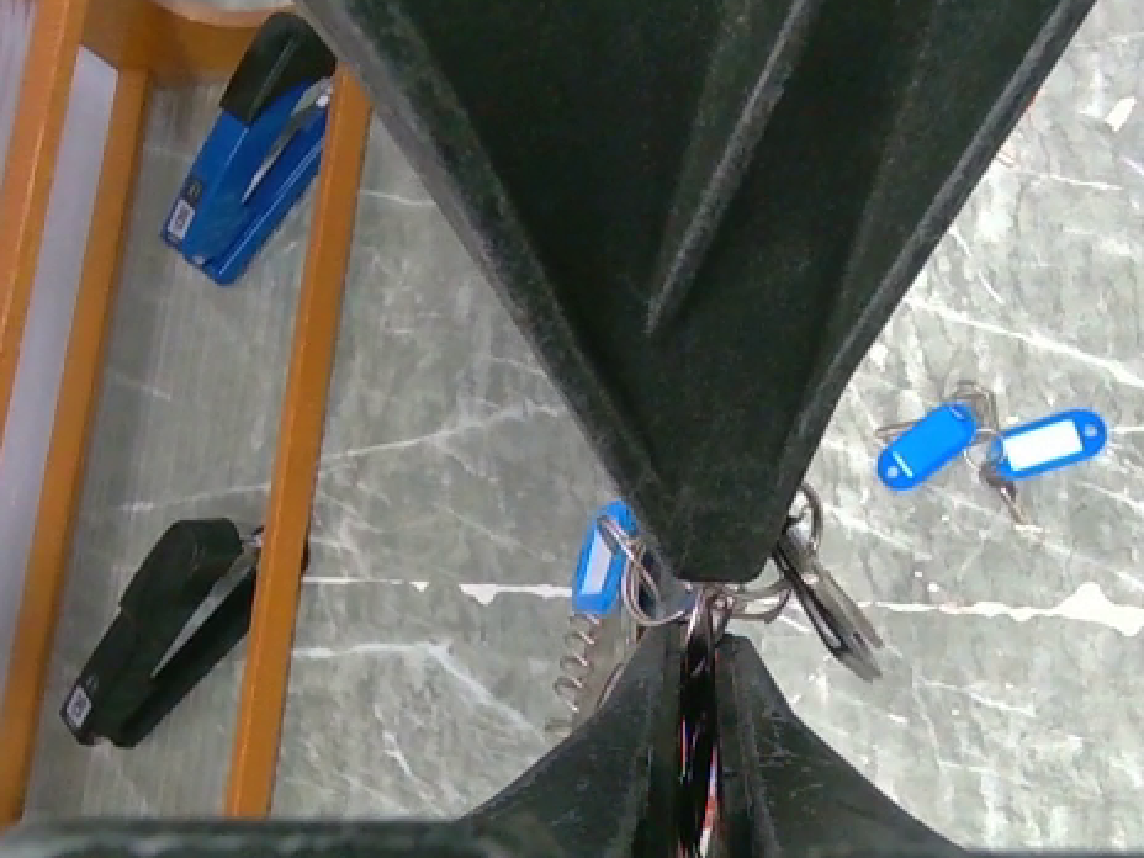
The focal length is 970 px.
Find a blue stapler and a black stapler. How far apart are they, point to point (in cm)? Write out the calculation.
Blue stapler: pixel (247, 149), depth ≈ 52.7 cm
Black stapler: pixel (161, 629), depth ≈ 48.5 cm
Offset across the image ≈ 26.2 cm
Depth offset = 52.7 - 48.5 = 4.2 cm
Distance = √(offset across the image² + depth offset²) = √(26.2² + 4.2²) = 26.5 cm
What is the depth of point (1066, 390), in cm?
42.0
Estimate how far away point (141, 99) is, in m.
0.60
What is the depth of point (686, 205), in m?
0.08
